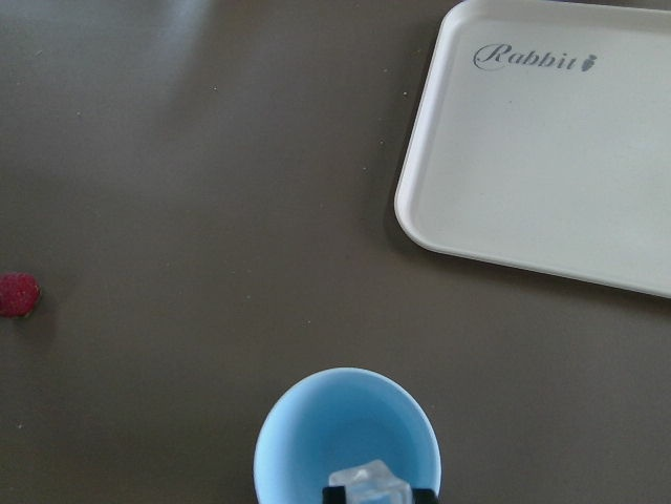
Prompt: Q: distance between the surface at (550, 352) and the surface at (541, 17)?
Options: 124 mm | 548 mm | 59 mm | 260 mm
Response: 260 mm

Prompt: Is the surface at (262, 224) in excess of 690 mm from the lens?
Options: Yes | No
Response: No

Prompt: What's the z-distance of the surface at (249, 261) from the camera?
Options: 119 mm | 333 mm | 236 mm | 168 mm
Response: 333 mm

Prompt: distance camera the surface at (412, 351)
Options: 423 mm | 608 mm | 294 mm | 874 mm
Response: 294 mm

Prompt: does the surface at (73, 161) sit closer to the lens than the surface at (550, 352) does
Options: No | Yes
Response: No

